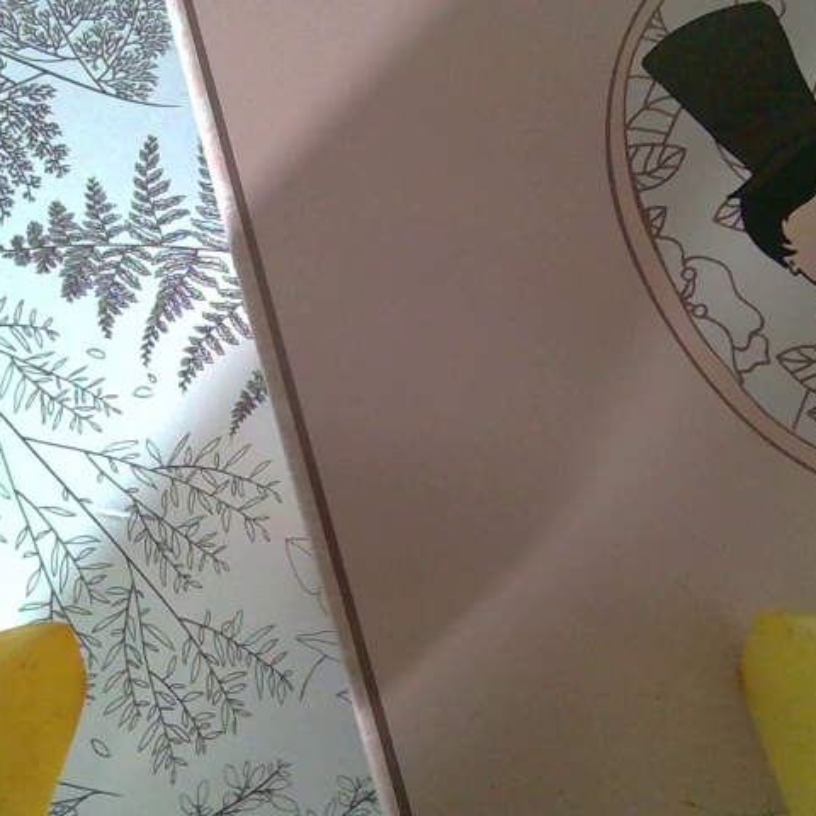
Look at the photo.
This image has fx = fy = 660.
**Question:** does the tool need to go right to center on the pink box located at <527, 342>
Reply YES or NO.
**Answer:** YES

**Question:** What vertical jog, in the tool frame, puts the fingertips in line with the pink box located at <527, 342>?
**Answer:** up 3.3 centimeters

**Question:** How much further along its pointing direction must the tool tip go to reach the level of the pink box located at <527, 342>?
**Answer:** 3.6 centimeters

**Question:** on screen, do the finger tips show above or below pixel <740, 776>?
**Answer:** above

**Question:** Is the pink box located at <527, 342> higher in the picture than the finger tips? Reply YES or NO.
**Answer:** YES

